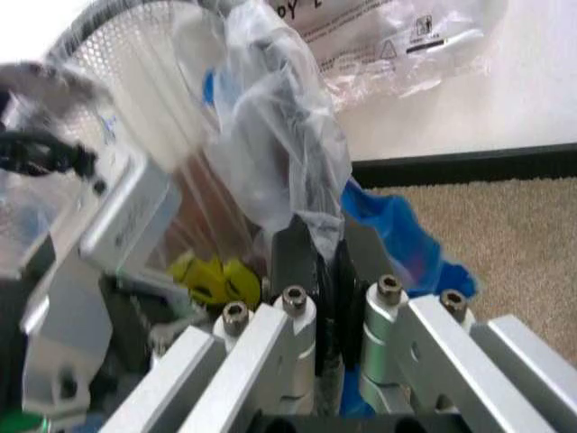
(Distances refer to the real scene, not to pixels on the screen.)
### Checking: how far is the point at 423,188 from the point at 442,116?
4.4in

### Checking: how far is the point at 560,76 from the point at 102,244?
20.4in

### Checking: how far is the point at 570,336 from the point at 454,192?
8.2in

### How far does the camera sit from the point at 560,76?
14.6in

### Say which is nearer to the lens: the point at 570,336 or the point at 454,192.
the point at 570,336

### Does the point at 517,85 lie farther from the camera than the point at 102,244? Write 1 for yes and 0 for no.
1

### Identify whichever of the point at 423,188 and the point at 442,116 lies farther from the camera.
the point at 423,188

